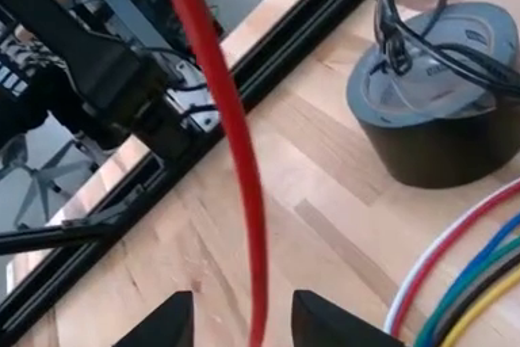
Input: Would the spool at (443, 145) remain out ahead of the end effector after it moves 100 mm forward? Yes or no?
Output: Yes
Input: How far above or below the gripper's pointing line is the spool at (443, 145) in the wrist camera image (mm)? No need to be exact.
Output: Up: 8 mm
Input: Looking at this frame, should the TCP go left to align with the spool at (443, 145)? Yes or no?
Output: No
